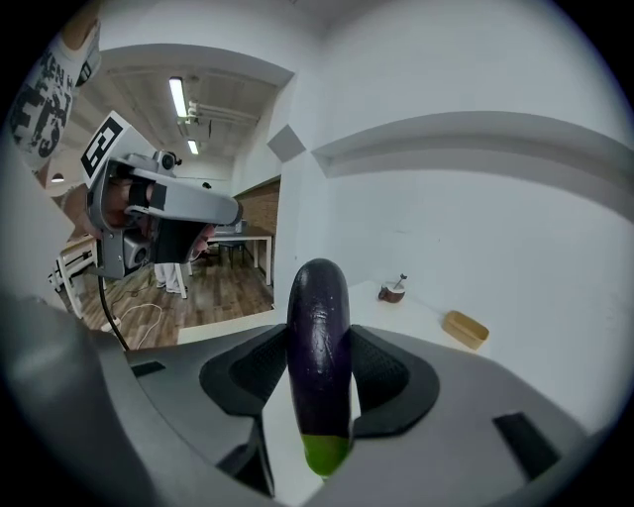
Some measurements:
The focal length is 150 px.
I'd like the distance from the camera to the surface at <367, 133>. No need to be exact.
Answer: 23 inches.
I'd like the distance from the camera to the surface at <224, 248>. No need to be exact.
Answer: 138 inches.
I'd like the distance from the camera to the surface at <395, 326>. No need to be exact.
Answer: 18 inches.
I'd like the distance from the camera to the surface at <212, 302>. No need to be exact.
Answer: 64 inches.
